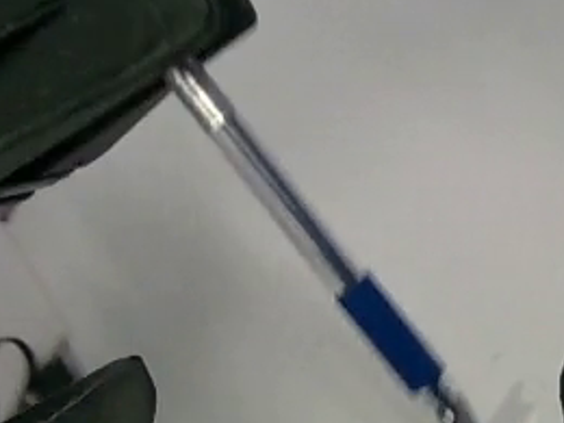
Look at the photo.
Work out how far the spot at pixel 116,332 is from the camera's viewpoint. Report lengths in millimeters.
570 mm
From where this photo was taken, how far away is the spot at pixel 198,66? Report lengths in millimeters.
201 mm
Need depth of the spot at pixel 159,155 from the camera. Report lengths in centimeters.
60.8 cm
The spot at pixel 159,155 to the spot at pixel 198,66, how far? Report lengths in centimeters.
41.1 cm
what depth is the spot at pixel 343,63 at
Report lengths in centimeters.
51.8 cm
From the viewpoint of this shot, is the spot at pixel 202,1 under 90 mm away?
no
